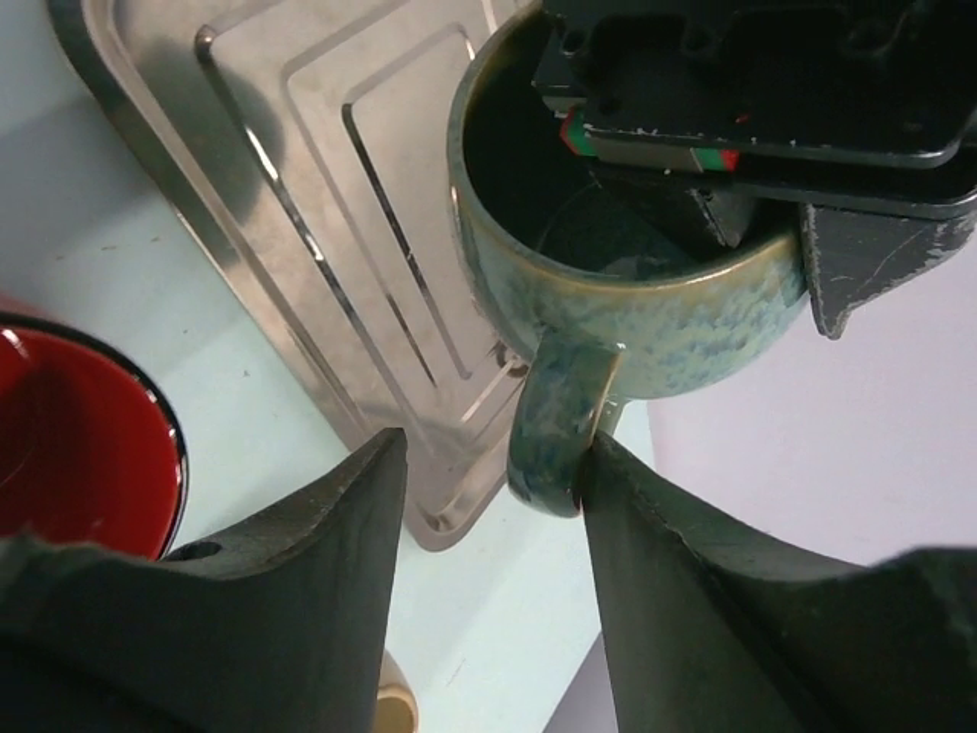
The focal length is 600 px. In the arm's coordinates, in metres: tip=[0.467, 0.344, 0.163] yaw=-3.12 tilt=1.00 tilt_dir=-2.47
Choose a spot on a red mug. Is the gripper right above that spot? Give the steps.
Red mug: pixel (93, 449)
Where the gripper would land: (486, 429)
Error right in the image ≈ -0.057 m
Error up in the image ≈ -0.017 m
Image right, in the arm's axes = (cos(yaw), sin(yaw)) = (cos(-3.12), sin(-3.12)) = (-1.000, -0.022)
Image up, in the arm's axes = (-sin(yaw), cos(yaw)) = (0.022, -1.000)
Move = error right · image right + error up · image up = -0.057 · (-1.000, -0.022) + (-0.017) · (0.022, -1.000) = (0.057, 0.018) m
Target = tip + move = (0.467, 0.344) + (0.057, 0.018) = (0.524, 0.362) m
Length of the move = √(0.057² + 0.018²) = 0.060 m
Lined up (within 0.02 m)? 0.060 ≥ 0.02, so no
